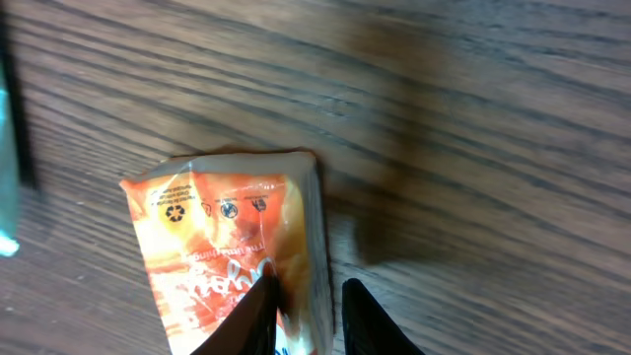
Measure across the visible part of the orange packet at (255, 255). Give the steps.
True span ~ 5.6 cm
Opposite edges: (146, 267), (324, 248)
Apparent span = sqrt((324 - 146)**2 + (267 - 248)**2) = 179 px
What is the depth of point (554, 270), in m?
0.092
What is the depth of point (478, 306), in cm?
10.1
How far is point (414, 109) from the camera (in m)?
0.087
